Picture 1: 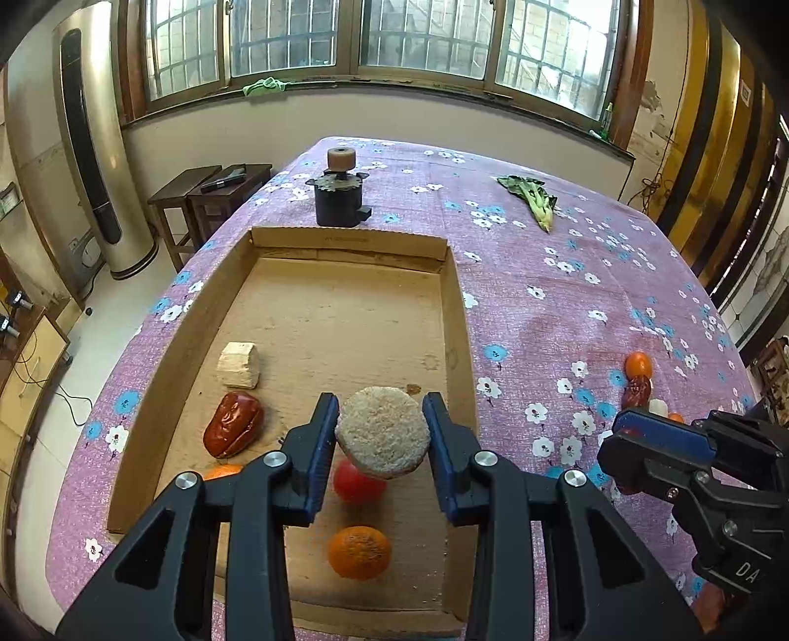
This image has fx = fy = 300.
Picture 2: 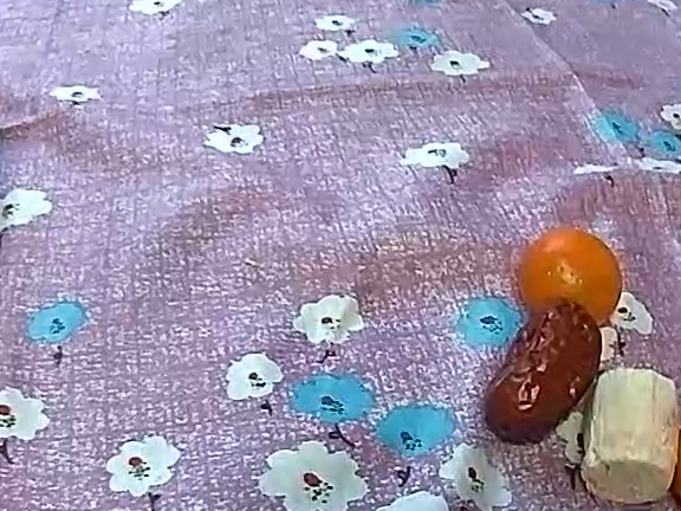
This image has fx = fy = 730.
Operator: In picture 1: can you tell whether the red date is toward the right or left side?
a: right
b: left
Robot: b: left
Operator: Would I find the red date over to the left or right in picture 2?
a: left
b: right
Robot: b: right
